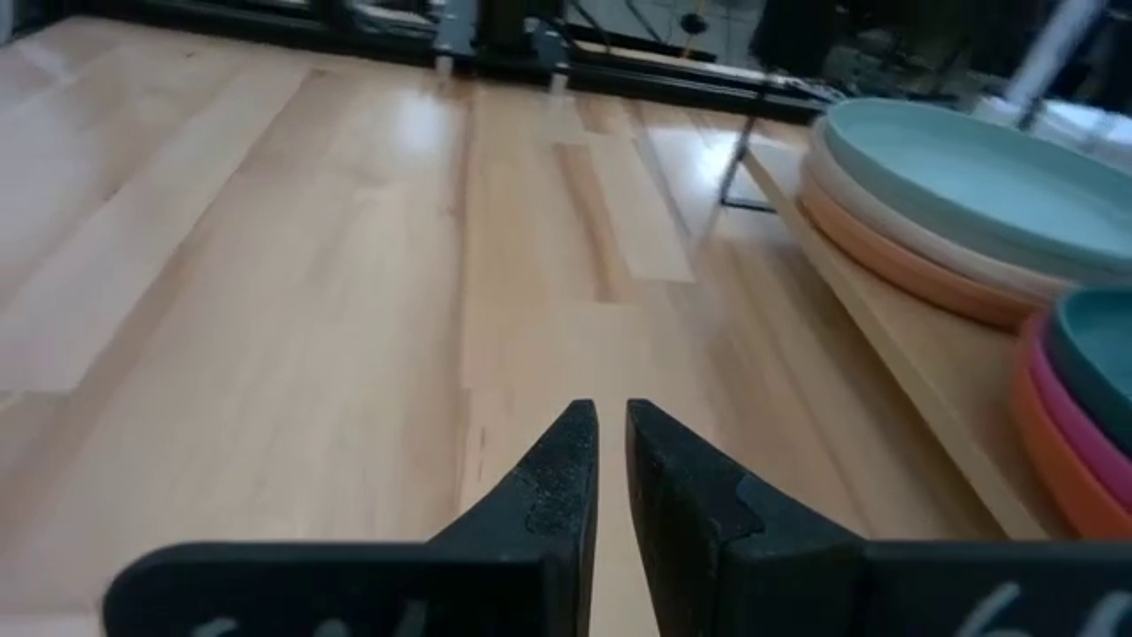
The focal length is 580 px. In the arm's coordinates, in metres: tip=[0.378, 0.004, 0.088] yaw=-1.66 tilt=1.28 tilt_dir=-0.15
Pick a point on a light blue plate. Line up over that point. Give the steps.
Light blue plate: pixel (1009, 193)
Spot straight below the gripper: below the image
Gap right in the image ≈ 0.248 m
Gap up in the image ≈ 0.224 m
Image right, in the arm's axes = (cos(yaw), sin(yaw)) = (cos(-1.66), sin(-1.66)) = (-0.089, -0.996)
Image up, in the arm's axes = (-sin(yaw), cos(yaw)) = (0.996, -0.089)
Move = gap right × image right + gap up × image up = 0.248 × (-0.089, -0.996) + 0.224 × (0.996, -0.089) = (0.201, -0.267) m
Target = tip + move = (0.378, 0.004) + (0.201, -0.267) = (0.579, -0.263) m
Distance to move = √(0.201² + (-0.267)²) = 0.334 m
Lined up before moving (within 0.02 m)? 0.334 ≥ 0.02, so no
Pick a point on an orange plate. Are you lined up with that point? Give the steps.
Orange plate: pixel (929, 282)
Spot straight below the gripper: below the image
Gap right in the image ≈ 0.166 m
Gap up in the image ≈ 0.143 m
Image right, in the arm's axes = (cos(yaw), sin(yaw)) = (cos(-1.66), sin(-1.66)) = (-0.089, -0.996)
Image up, in the arm's axes = (-sin(yaw), cos(yaw)) = (0.996, -0.089)
Move = gap right × image right + gap up × image up = 0.166 × (-0.089, -0.996) + 0.143 × (0.996, -0.089) = (0.128, -0.178) m
Target = tip + move = (0.378, 0.004) + (0.128, -0.178) = (0.506, -0.174) m
Distance to move = √(0.128² + (-0.178)²) = 0.219 m
Lined up (within 0.02 m)? 0.219 ≥ 0.02, so no
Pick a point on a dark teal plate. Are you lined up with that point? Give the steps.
Dark teal plate: pixel (1090, 326)
Spot straight below the gripper: below the image
Gap right in the image ≈ 0.200 m
Gap up in the image ≈ 0.098 m
Image right, in the arm's axes = (cos(yaw), sin(yaw)) = (cos(-1.66), sin(-1.66)) = (-0.089, -0.996)
Image up, in the arm's axes = (-sin(yaw), cos(yaw)) = (0.996, -0.089)
Move = gap right × image right + gap up × image up = 0.200 × (-0.089, -0.996) + 0.098 × (0.996, -0.089) = (0.080, -0.208) m
Target = tip + move = (0.378, 0.004) + (0.080, -0.208) = (0.458, -0.204) m
Distance to move = √(0.080² + (-0.208)²) = 0.223 m
Lined up (within 0.02 m)? 0.223 ≥ 0.02, so no
